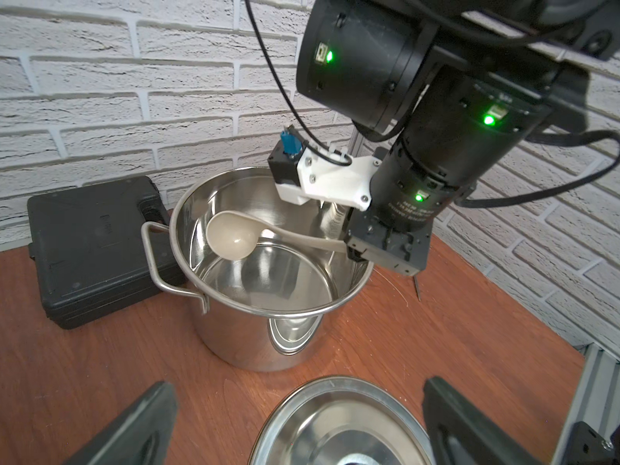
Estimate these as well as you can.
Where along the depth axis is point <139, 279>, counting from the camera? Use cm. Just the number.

36.5

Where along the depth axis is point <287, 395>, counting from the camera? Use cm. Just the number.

35.3

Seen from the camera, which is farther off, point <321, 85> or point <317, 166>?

point <317, 166>

